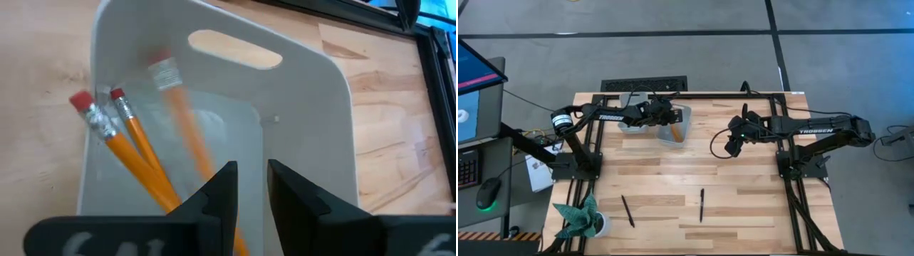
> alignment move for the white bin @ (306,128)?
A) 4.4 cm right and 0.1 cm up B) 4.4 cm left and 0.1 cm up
A
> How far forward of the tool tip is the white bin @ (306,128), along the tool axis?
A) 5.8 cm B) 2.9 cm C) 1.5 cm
A
